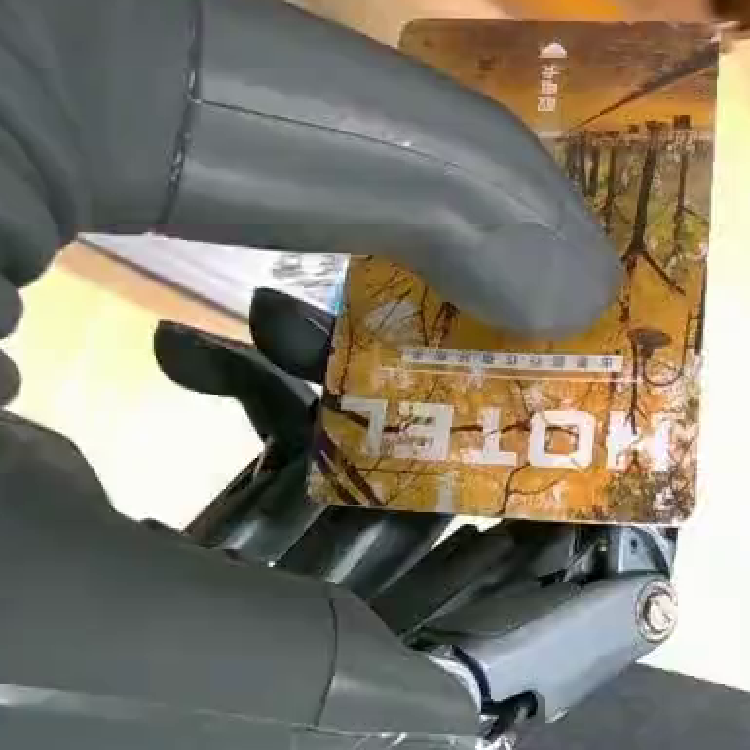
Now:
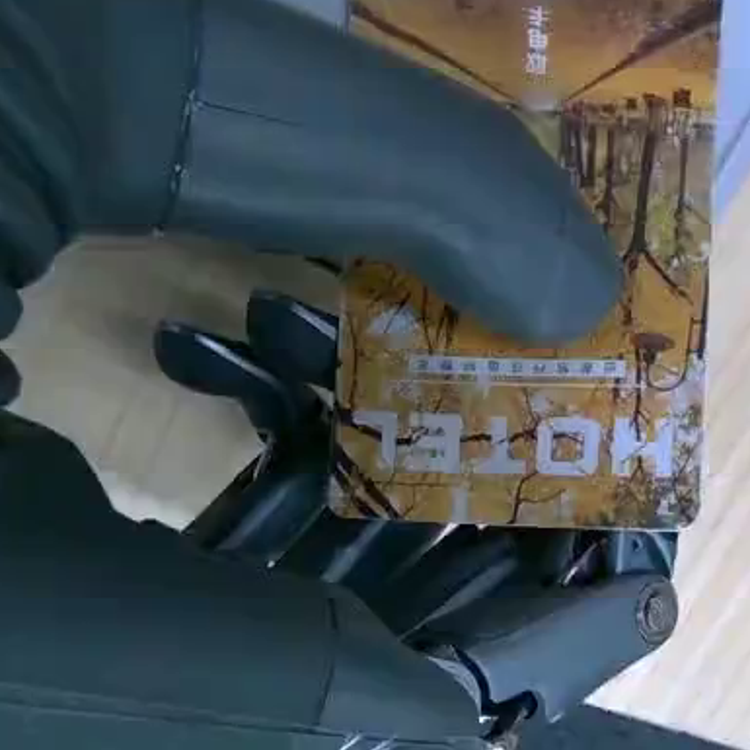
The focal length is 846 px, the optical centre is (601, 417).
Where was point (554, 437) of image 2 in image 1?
moved
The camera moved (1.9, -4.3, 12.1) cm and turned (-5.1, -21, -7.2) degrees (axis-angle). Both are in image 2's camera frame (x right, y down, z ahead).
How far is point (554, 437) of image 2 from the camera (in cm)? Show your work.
Match in image 1: it moved, so can't triangulate
Depth ≈ 11.7 cm
